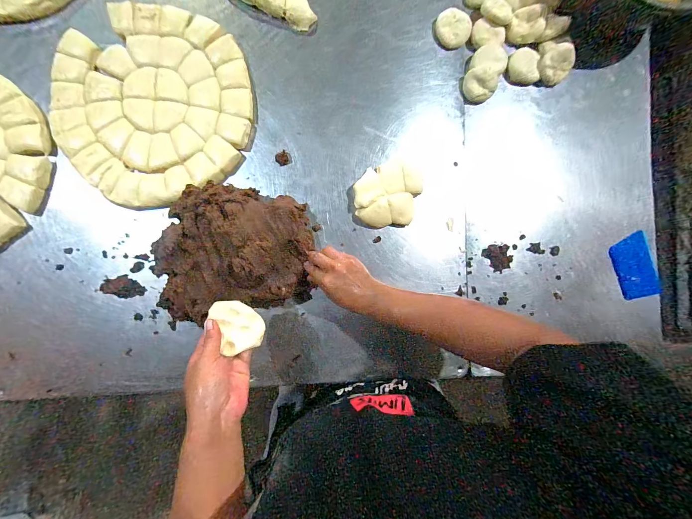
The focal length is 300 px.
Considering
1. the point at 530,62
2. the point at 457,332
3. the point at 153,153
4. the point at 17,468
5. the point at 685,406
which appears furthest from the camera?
the point at 17,468

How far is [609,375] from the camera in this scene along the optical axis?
0.973 ft

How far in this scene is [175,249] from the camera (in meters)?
0.468

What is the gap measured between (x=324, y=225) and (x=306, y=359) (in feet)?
0.821

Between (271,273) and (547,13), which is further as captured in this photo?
(547,13)

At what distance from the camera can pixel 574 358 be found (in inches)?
12.99

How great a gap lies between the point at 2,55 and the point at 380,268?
0.734 m

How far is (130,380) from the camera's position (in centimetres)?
52.6

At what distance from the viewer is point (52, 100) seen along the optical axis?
1.629 feet

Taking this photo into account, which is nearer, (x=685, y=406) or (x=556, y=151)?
(x=685, y=406)

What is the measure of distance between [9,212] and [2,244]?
5.4 centimetres

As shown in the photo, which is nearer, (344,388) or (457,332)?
(457,332)

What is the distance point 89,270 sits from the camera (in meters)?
0.519

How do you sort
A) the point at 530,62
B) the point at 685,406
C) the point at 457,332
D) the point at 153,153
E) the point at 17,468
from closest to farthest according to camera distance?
the point at 685,406 → the point at 457,332 → the point at 153,153 → the point at 530,62 → the point at 17,468

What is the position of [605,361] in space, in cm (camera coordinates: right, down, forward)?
(26.3, 10.3, 30.0)

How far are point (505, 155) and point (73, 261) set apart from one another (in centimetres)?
81.2

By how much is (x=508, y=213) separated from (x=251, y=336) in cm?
51.4

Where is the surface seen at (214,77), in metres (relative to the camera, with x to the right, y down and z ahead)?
(-0.230, -0.318, 0.520)

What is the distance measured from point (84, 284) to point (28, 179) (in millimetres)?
192

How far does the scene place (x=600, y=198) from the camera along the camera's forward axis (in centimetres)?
59.1

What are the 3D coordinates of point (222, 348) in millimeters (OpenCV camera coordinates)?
(-167, 120, 401)

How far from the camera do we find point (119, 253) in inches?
20.60

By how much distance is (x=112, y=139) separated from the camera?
1.660 feet
